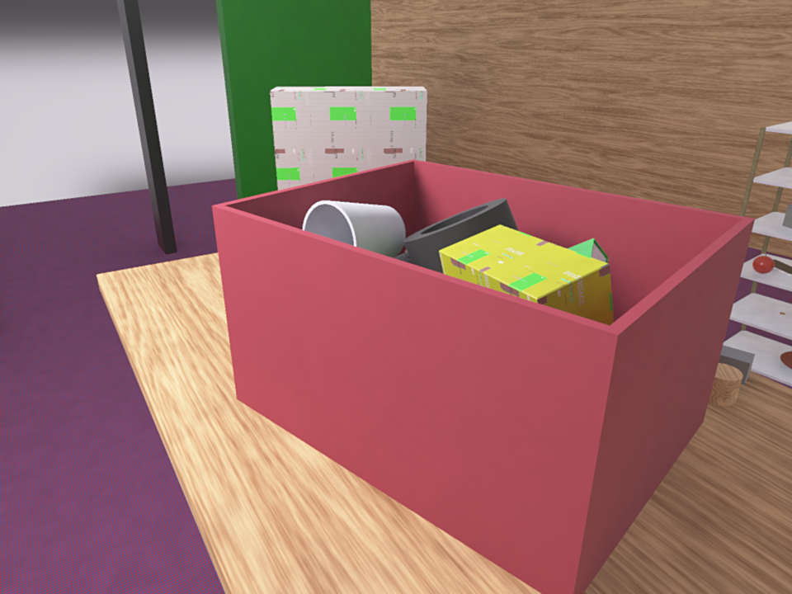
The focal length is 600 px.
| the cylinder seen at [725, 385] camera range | 64 cm |
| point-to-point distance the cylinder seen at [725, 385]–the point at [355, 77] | 200 cm |
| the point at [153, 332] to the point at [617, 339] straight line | 66 cm |
